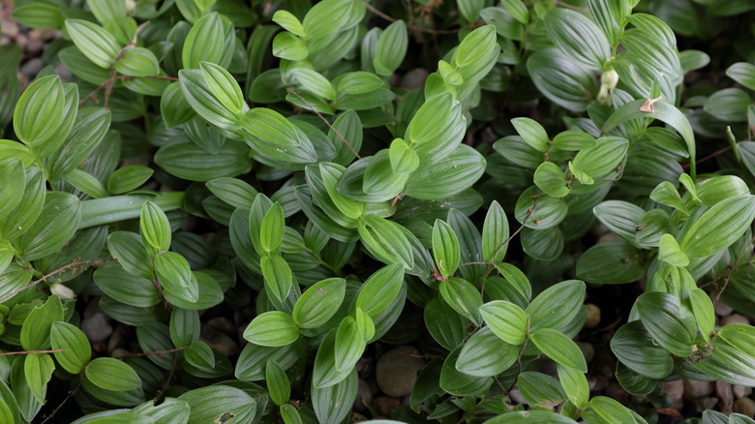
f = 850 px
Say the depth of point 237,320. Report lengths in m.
0.588
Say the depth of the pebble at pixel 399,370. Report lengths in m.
0.562
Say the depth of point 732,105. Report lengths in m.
0.595
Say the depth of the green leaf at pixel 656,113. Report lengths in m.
0.512
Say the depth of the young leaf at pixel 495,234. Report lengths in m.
0.510
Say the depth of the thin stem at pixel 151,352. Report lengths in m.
0.533
